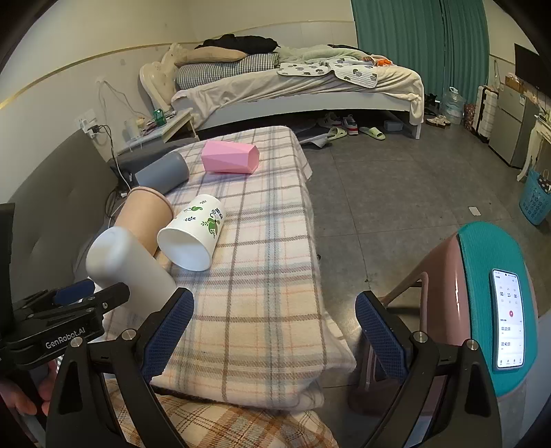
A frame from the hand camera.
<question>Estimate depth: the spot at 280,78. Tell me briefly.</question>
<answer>It's 118.8 centimetres away.</answer>
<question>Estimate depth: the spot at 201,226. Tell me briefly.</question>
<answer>It's 22.4 centimetres away.</answer>
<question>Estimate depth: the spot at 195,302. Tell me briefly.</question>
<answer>It's 22.0 centimetres away.</answer>
